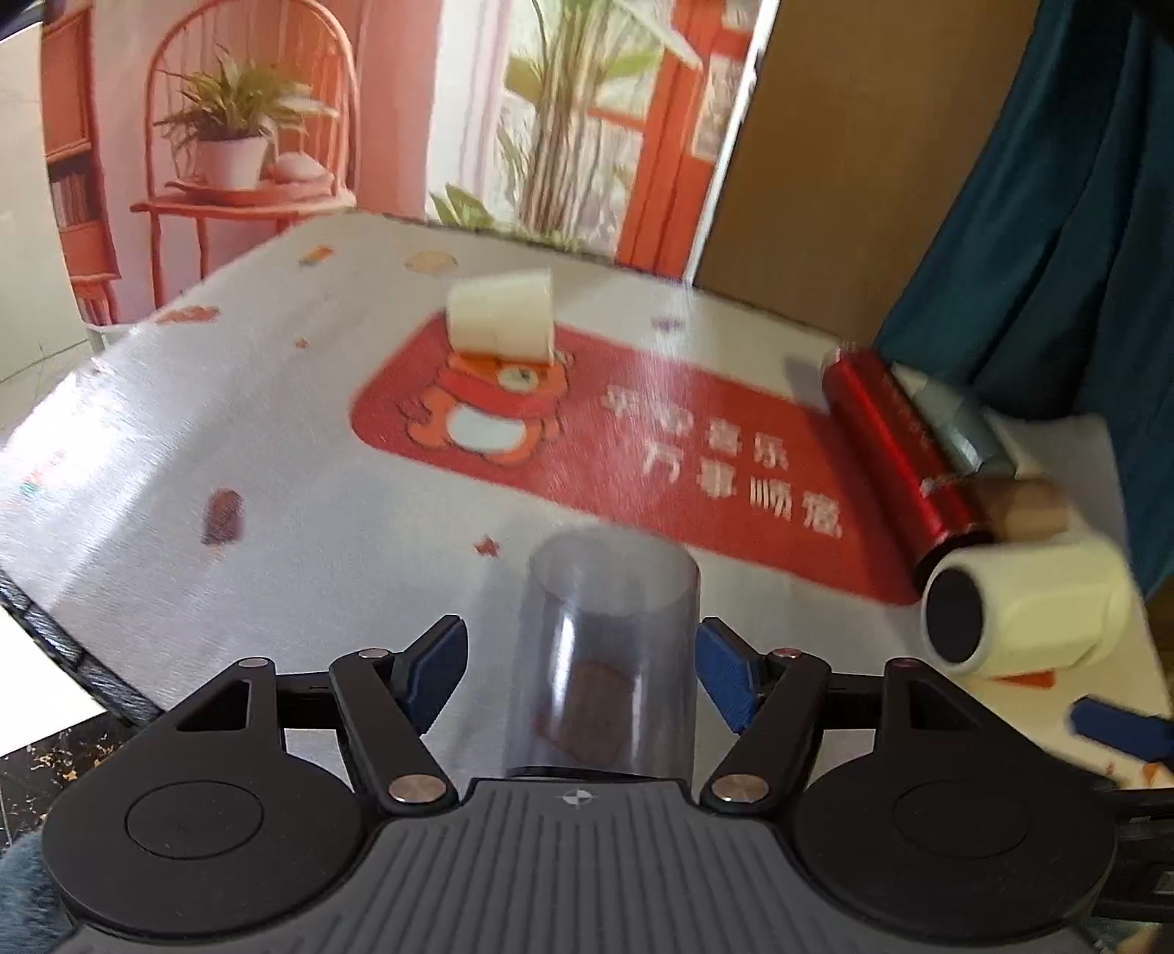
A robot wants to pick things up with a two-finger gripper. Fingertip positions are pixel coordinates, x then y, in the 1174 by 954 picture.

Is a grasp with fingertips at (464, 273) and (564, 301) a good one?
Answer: No

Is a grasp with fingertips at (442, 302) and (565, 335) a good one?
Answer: Yes

